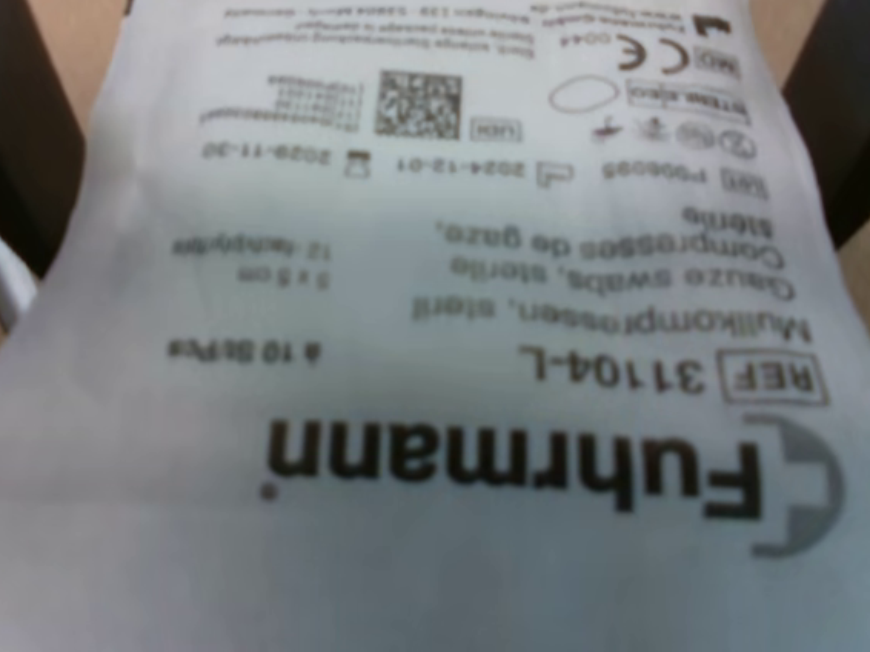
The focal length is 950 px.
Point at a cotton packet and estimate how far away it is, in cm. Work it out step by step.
Location: (414, 328)
Opposite edges: (42, 287), (843, 287)
Size in the image = 843 - 42 = 801 px
True size ≈ 6.8 cm
Distance = focal length × true size / size in the image = 950 × 6.8 / 801 = 8.1 cm
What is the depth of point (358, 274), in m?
0.08
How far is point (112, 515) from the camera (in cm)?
7.1
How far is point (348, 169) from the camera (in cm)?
8.6
